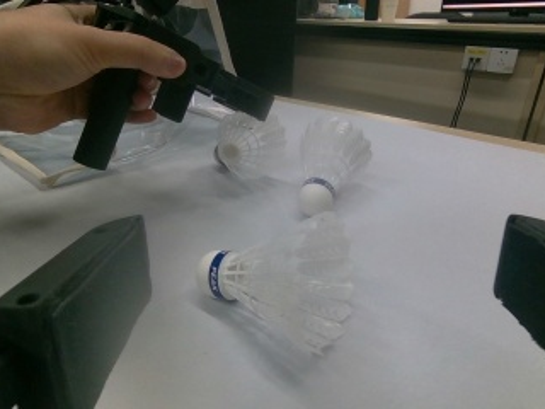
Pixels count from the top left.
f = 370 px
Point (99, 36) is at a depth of 22.1 centimeters.
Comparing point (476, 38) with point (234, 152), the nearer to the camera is point (234, 152).
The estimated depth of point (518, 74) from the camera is 124.5 centimeters.
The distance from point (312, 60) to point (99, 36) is 162.0 centimeters.
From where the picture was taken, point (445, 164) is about 36.2 centimeters away.
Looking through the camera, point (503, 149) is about 39.5 centimeters away.
